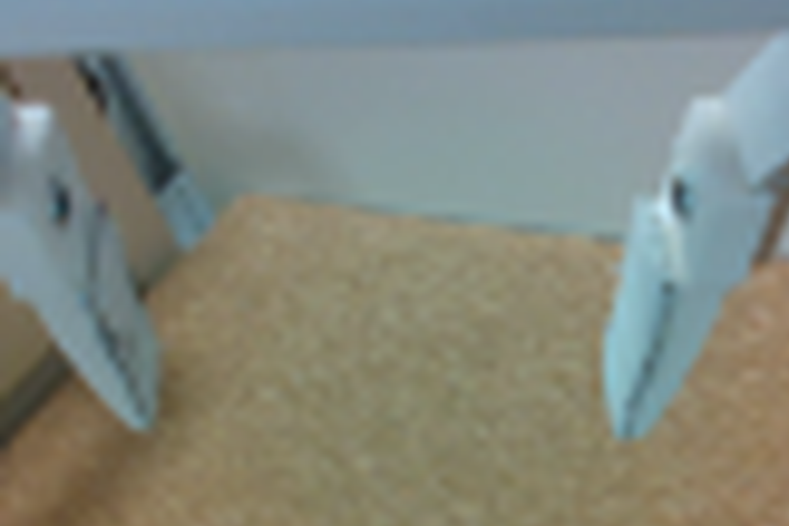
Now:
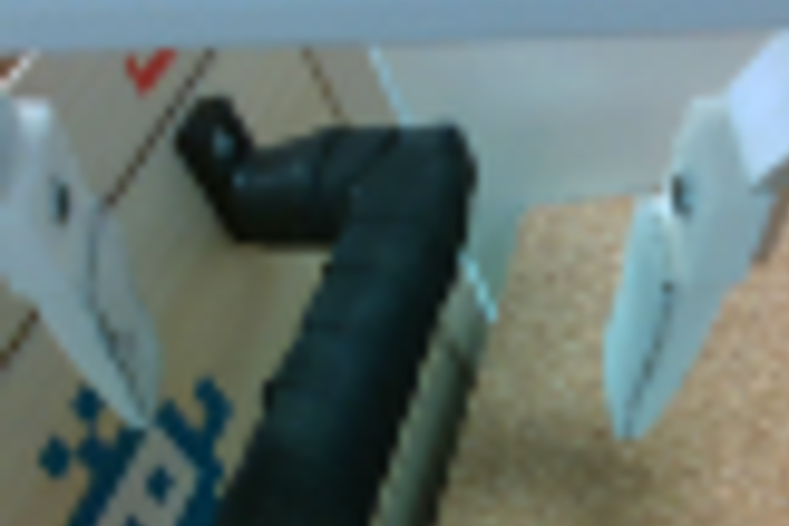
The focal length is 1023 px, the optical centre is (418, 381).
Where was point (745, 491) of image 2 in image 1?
[213, 425]
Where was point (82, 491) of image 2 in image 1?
out of view
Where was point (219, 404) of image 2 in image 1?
out of view
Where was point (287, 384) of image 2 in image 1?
out of view
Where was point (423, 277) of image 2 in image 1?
out of view
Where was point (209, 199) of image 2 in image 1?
out of view
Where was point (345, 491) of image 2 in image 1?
out of view
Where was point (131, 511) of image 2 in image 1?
out of view
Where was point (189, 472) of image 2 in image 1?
out of view
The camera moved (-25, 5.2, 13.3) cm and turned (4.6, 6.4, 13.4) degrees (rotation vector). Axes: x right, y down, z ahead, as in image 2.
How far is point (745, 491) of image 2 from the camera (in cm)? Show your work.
Same point in image 1: (213, 425)
Lens distortion: small
Without the rotation = (213, 425) rotated by (-4.6, -6.4, -13.4) degrees = (116, 571)
Parallax in x = 116 - 745 = -629 px
Pixels from centre = 116 - 418 = -302 px
Depth = (focal length * move right - pixels from centre * move ahead) / parallax = (1023 * (-25) - (-302) * 13.3) / (-629) = (-25575 - (-4016.6)) / (-629) = -21558.4 / (-629) = 34.3 cm
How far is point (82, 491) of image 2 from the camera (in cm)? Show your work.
Same point in image 1: out of view, so can't triangulate
Depth ≈ 24.6 cm
